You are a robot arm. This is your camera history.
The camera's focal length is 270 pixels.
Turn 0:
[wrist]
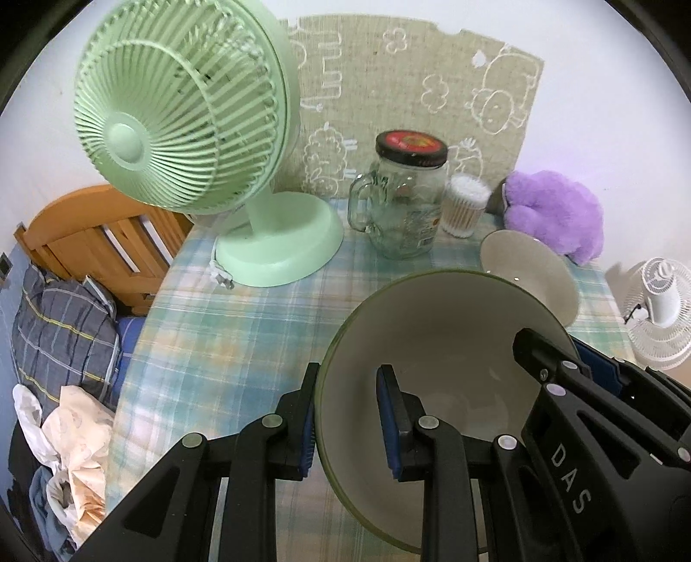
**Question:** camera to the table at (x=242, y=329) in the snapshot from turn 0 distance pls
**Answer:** 26.5 cm or so.

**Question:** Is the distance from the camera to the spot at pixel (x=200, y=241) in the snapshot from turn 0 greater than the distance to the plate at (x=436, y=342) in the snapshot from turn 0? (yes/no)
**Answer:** Yes.

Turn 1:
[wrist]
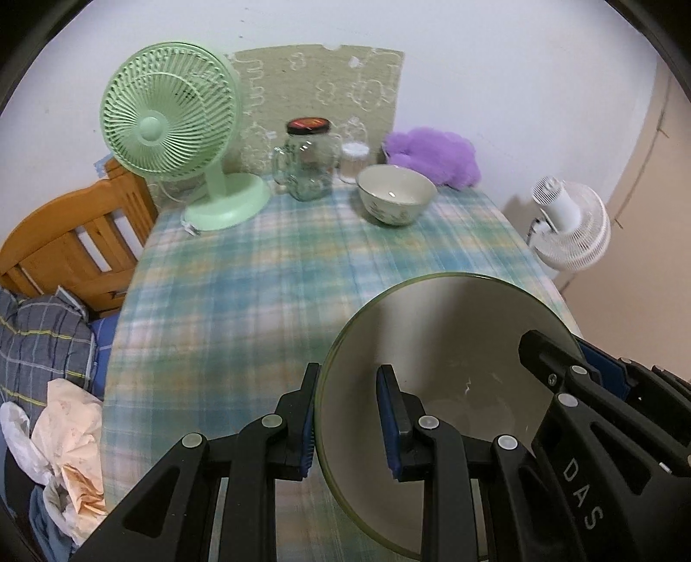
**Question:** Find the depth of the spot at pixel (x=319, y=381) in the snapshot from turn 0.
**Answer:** The camera is 9.4 cm from the spot at pixel (x=319, y=381) in the snapshot from turn 0.

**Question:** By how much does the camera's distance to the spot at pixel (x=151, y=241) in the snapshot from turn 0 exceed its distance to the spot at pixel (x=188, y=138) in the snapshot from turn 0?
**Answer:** 35.7 cm farther.

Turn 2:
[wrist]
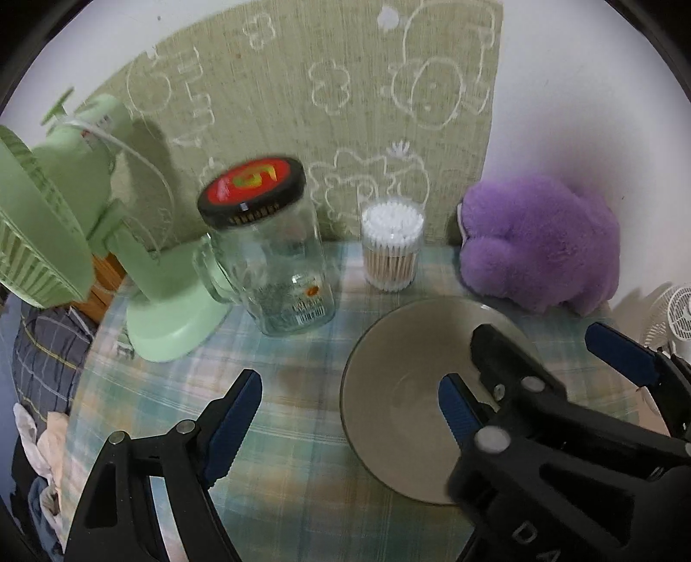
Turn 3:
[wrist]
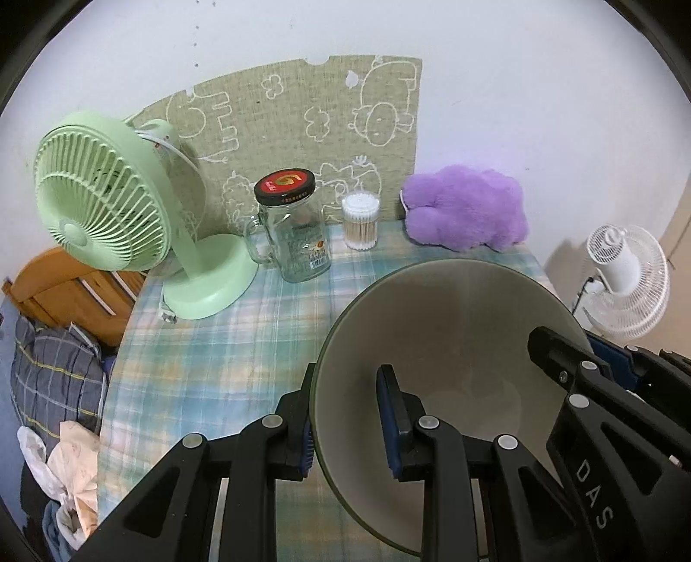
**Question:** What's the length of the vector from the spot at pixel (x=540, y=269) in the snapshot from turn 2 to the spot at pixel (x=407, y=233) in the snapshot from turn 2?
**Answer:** About 13.1 cm apart.

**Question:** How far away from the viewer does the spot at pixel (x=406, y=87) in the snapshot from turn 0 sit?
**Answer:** I'd estimate 24.6 cm.

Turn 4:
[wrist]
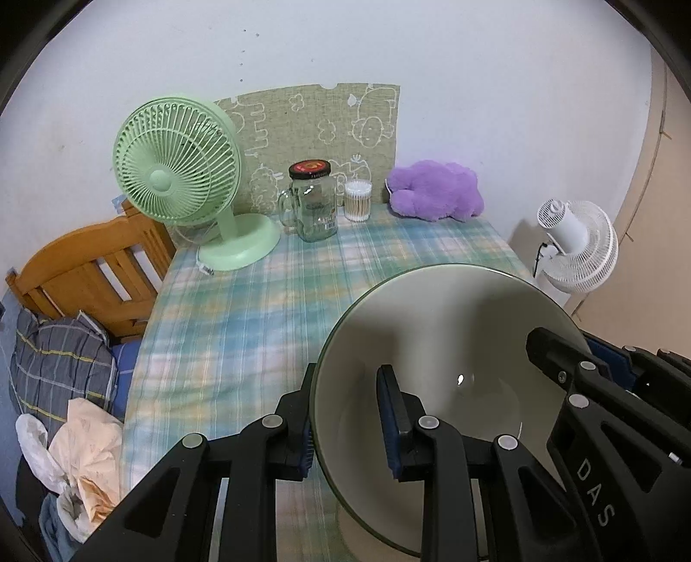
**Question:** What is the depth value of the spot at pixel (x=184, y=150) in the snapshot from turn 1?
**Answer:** I'd say 24.4 cm.

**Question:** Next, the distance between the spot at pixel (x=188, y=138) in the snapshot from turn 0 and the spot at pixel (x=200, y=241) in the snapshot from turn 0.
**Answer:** The distance is about 26.4 cm.

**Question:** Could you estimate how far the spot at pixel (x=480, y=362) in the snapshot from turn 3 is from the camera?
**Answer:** Looks like 14.1 cm.

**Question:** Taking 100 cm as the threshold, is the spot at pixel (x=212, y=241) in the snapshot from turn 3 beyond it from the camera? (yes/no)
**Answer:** No.

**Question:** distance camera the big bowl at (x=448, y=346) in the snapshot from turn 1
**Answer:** I'd say 13.7 cm.

